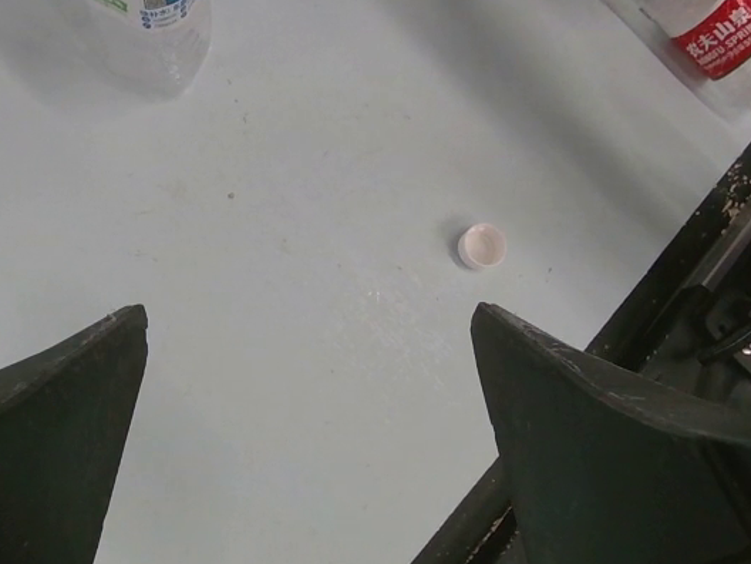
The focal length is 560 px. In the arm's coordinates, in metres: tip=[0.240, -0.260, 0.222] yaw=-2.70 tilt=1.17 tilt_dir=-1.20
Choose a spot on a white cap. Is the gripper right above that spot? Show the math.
White cap: pixel (484, 245)
Going straight down, the gripper lands at: (258, 372)
Error right in the image ~ 0.158 m
Error up in the image ~ 0.089 m
Image right, in the arm's axes = (cos(yaw), sin(yaw)) = (cos(-2.70), sin(-2.70)) = (-0.904, -0.427)
Image up, in the arm's axes = (-sin(yaw), cos(yaw)) = (0.427, -0.904)
Move = error right * image right + error up * image up = 0.158 * (-0.904, -0.427) + 0.089 * (0.427, -0.904) = (-0.105, -0.148) m
New position = tip + move = (0.240, -0.260) + (-0.105, -0.148) = (0.135, -0.408) m
Distance to move = sqrt((-0.105)**2 + (-0.148)**2) = 0.181 m
Lined up (within 0.02 m)? 0.181 >= 0.02, so no
